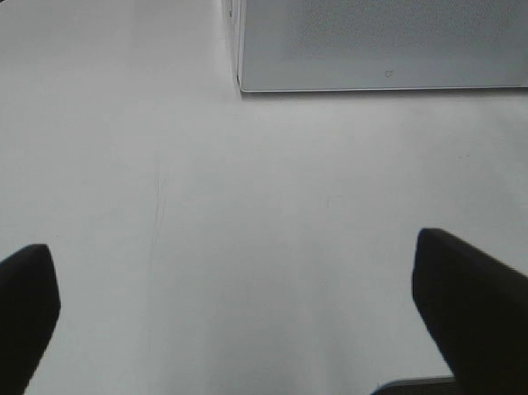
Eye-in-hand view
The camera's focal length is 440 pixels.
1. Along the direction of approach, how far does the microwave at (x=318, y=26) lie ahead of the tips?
38.4 centimeters in the pointing direction.
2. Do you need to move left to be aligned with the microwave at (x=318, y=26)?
nope
